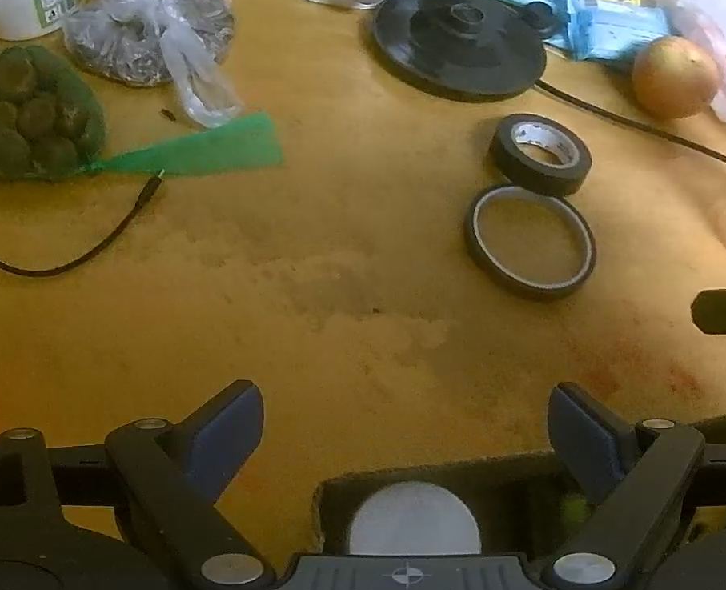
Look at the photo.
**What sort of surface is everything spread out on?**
A stained, orange-brown tabletop

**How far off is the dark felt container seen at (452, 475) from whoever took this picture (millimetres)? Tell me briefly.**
About 215 mm from the camera.

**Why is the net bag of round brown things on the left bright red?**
It isn't red; the net is green

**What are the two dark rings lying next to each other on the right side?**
Rolls of tape

